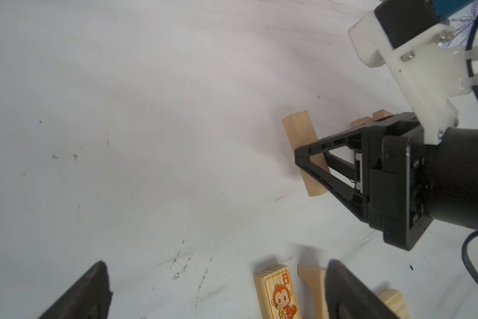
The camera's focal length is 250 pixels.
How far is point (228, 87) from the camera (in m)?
0.274
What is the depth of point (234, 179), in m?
0.244
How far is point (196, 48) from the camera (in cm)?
27.2
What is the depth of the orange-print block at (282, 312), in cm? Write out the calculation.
Actual size: about 3.1 cm
Opposite edges: (263, 318), (298, 309)
Size in the image = sqrt((298 - 263)^2 + (318 - 309)^2) = 36 px
Depth = focal length * actual size / size in the image = 250 * 3.1 / 36 = 21.5 cm
